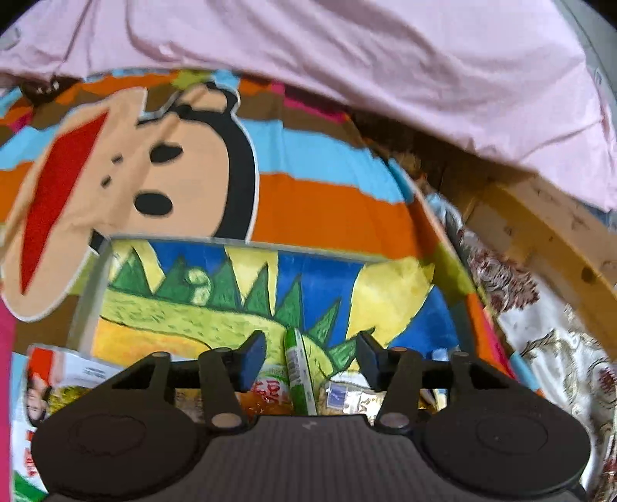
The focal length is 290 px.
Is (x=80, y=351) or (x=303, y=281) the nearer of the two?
(x=80, y=351)

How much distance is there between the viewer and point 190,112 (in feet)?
1.016

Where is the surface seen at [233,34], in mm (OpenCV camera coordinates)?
(-130, -389, 346)

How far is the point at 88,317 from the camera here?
0.186m

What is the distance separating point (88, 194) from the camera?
8.86 inches

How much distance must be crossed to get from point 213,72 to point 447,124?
394 millimetres

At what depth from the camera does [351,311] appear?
0.298m

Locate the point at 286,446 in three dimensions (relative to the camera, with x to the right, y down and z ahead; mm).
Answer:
(-5, 37, 52)

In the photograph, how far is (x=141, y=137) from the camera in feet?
0.887

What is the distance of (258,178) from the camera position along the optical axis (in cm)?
32.3

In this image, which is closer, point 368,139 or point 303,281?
point 303,281

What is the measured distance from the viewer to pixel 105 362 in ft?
0.525

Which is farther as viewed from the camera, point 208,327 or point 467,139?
point 467,139

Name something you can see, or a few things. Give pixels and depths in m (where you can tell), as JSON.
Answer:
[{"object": "pink sheet", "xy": [347, 57], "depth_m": 0.367}, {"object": "green stick-shaped pack", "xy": [299, 371], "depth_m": 0.215}, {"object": "silvery packet", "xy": [347, 398], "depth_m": 0.212}, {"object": "white-and-red packet", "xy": [58, 382]}, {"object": "orange packet", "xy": [266, 394], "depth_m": 0.200}, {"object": "patterned white cloth", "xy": [548, 348], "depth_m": 0.263}]

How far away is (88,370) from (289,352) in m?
0.164

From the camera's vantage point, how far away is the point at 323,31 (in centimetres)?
34.7

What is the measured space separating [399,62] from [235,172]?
32.4 cm

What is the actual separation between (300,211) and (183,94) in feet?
0.774
